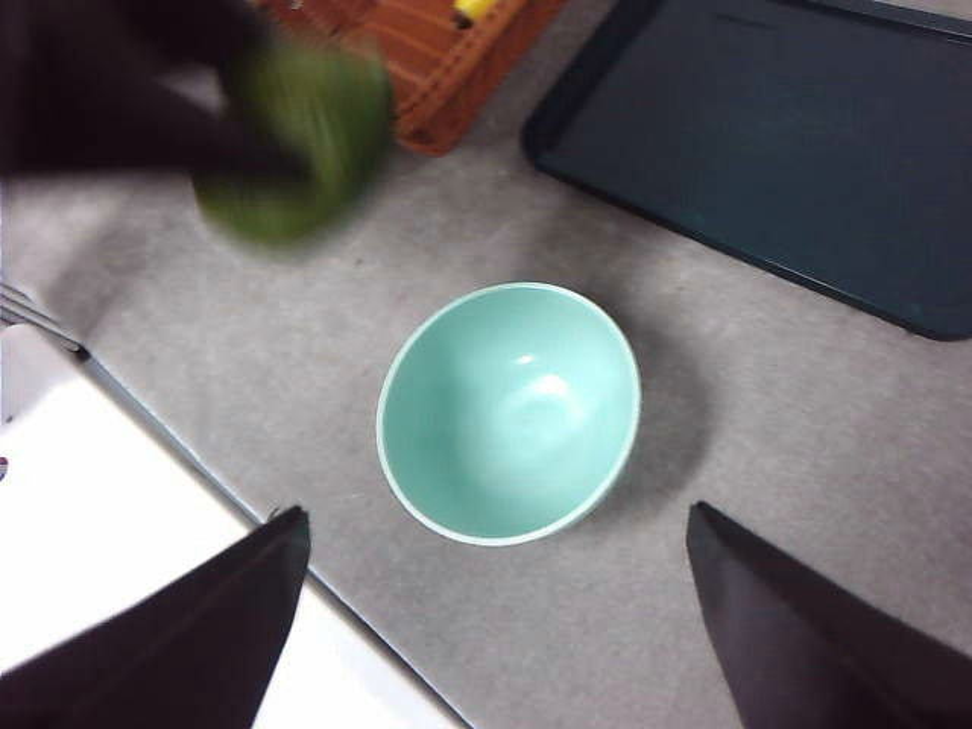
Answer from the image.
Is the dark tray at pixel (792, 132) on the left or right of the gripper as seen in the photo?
right
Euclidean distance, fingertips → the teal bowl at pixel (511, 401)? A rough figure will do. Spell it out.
nine inches
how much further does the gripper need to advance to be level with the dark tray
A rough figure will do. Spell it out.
eleven inches
